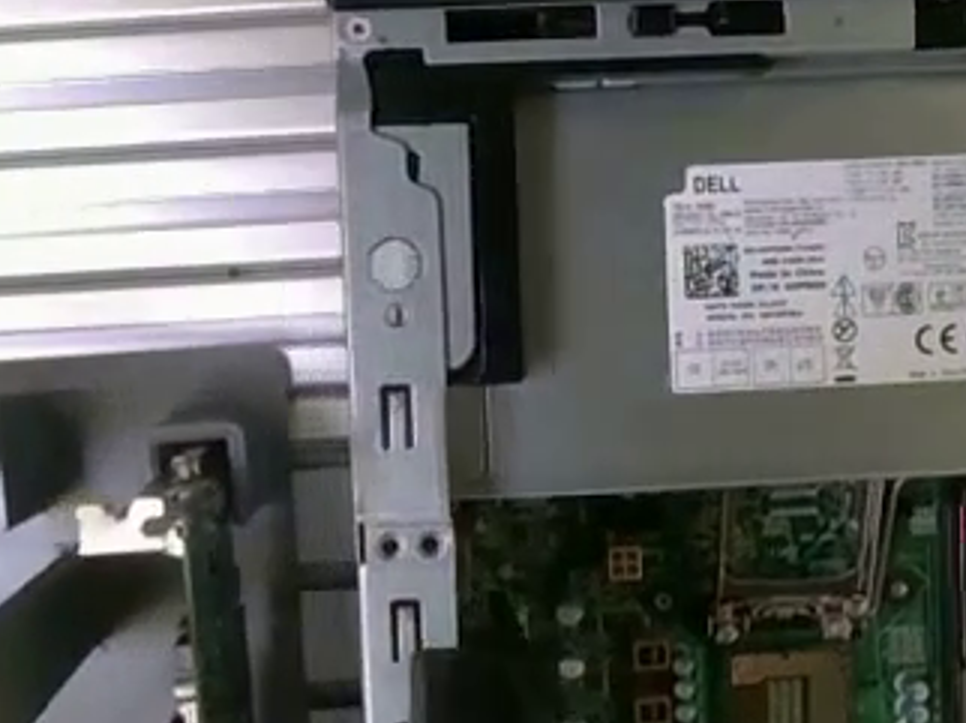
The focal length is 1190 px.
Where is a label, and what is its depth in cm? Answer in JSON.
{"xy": [901, 268], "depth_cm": 22.3}
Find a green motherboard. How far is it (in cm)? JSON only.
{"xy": [934, 643], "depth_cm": 37.1}
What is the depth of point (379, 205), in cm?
20.6
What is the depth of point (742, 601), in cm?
36.5
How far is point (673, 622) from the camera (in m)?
0.37
